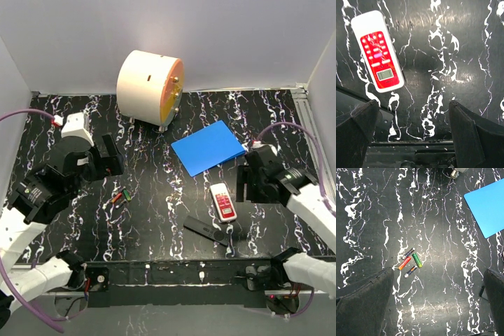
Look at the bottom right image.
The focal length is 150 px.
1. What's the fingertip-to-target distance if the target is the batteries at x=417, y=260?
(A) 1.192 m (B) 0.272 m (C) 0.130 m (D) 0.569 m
(B) 0.272 m
